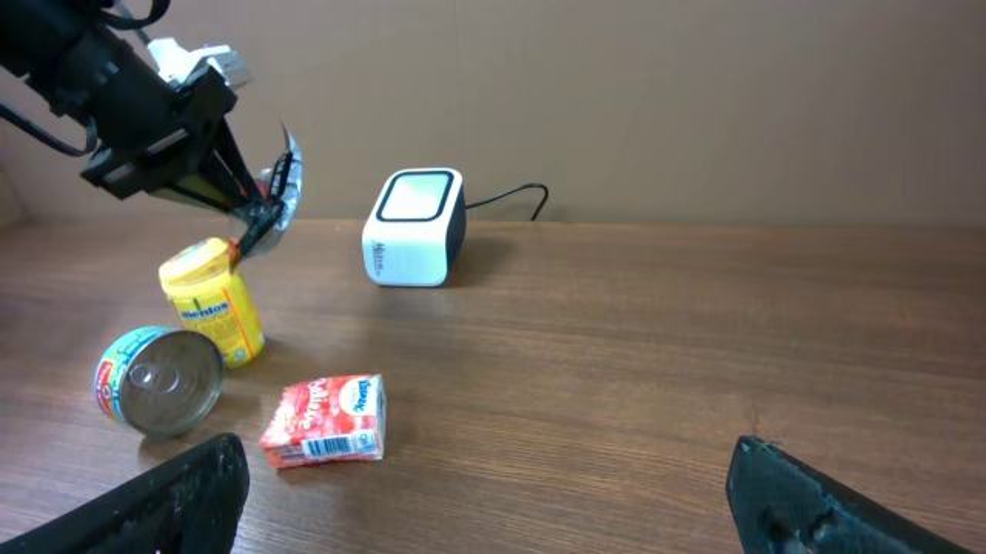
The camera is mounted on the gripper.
[request] How far apart are the fingertips and the yellow container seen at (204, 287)? Use inches.
[reply] approximately 14.2 inches
[request] What's the lateral misalignment of the tin can seen at (159, 368) relative to the jaws? Use inches.
[reply] 8.9 inches left
[request] Suppose you drive the end effector forward by 3 inches. Would you still come up short of the tin can seen at (159, 368)?
[reply] yes
